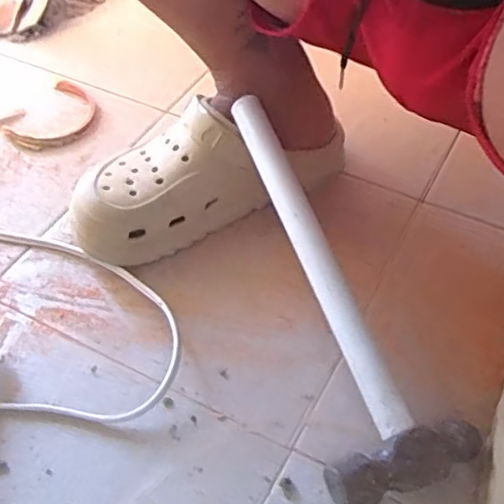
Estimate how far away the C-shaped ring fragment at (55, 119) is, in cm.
64.7
